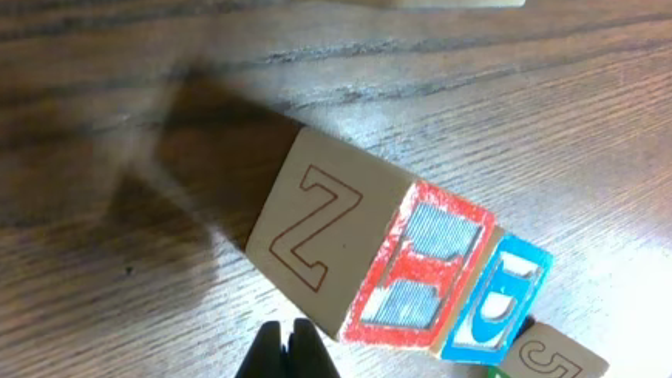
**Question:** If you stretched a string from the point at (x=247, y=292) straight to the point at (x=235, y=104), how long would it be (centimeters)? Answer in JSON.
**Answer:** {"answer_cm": 4.2}

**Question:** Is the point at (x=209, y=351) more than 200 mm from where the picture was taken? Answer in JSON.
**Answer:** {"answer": false}

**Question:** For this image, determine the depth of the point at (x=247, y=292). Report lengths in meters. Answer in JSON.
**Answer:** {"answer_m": 0.107}

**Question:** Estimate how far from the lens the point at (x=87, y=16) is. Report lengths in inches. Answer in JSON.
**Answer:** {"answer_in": 2.7}

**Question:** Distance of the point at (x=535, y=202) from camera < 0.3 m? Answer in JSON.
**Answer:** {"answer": true}

